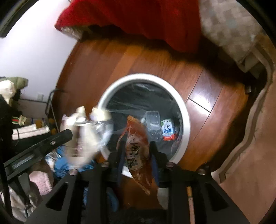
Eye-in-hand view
| the small carton seen at <167, 129> camera depth | 16.9 in |
| the small carton seen at <167, 129> measured length | 3.5 in |
